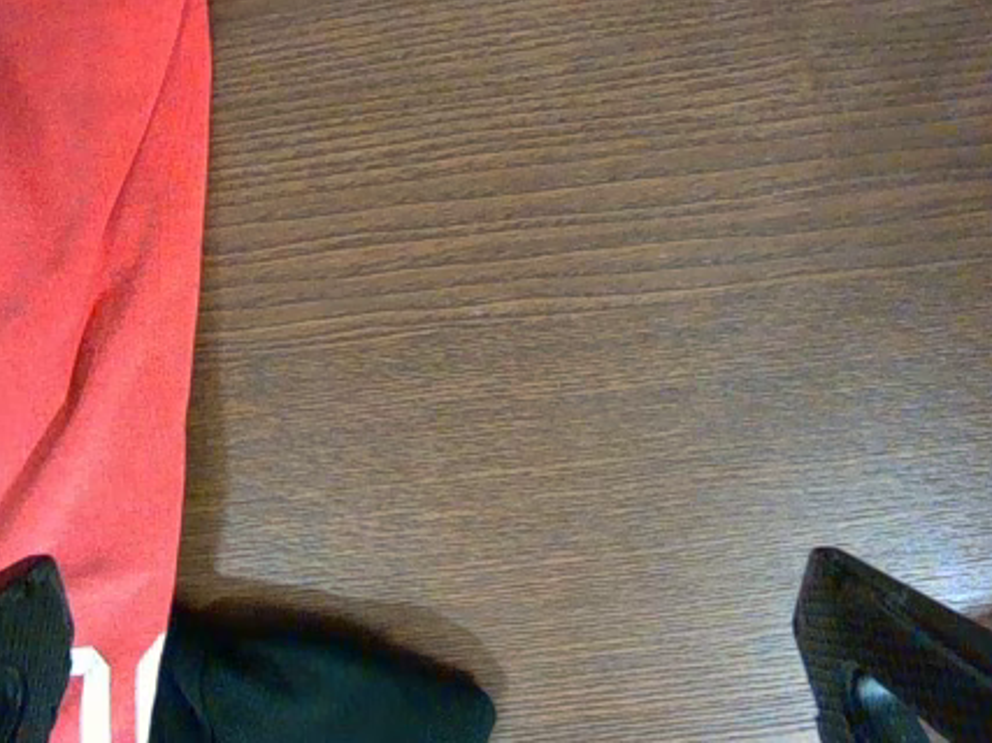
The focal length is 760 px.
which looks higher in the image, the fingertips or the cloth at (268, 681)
The fingertips.
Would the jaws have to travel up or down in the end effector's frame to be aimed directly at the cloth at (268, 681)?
Down.
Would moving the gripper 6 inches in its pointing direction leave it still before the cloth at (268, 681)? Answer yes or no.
No.
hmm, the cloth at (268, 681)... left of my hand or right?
left
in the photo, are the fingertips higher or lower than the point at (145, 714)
Higher.
